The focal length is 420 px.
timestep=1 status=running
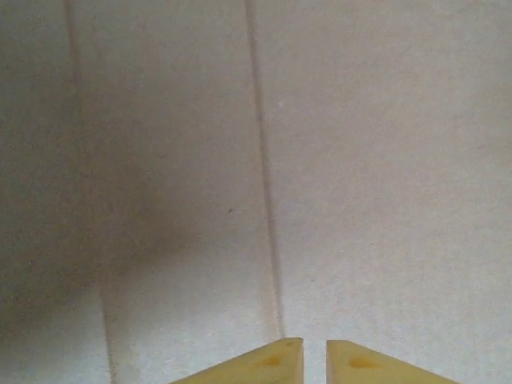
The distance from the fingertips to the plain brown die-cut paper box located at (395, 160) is 0.09 m.
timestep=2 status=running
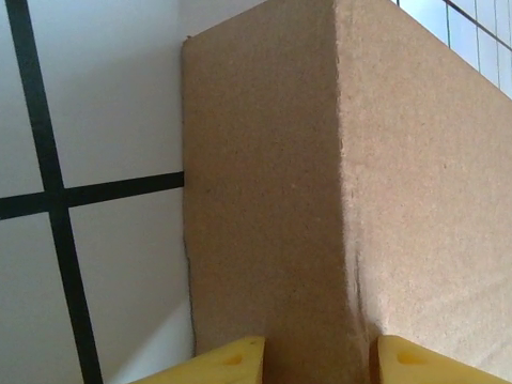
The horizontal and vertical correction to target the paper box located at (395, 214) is 0.02 m right and 0.03 m up.
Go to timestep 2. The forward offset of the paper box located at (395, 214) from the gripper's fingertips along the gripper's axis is 0.02 m.
